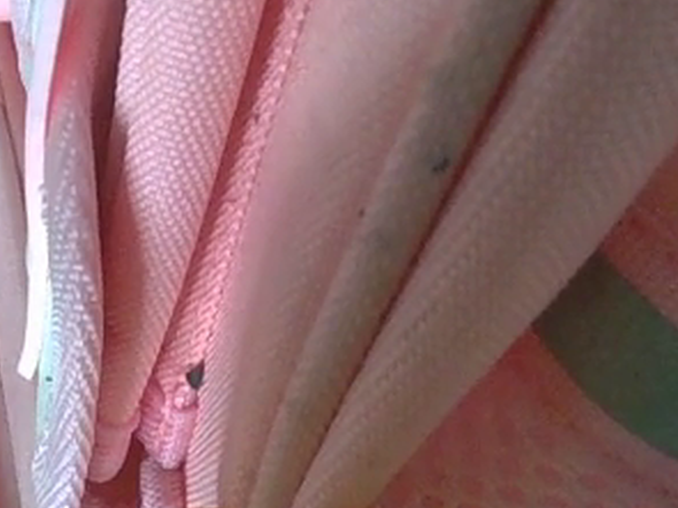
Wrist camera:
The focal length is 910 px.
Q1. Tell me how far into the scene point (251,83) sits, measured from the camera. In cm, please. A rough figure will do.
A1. 9 centimetres

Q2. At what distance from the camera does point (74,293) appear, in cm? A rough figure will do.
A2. 10 centimetres

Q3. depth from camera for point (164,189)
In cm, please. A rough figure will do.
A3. 10 centimetres

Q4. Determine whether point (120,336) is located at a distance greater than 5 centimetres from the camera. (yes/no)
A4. yes

